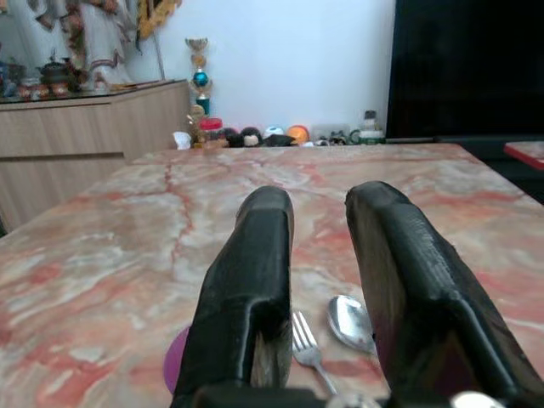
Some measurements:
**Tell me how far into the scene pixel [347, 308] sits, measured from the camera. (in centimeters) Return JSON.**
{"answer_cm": 29}

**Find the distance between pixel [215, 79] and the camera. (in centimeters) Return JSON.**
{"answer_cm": 137}

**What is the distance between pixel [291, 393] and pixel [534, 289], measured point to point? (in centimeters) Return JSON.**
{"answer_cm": 38}

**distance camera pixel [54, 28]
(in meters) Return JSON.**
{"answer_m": 1.17}

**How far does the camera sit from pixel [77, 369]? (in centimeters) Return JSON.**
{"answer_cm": 28}

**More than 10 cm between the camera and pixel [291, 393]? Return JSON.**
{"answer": false}

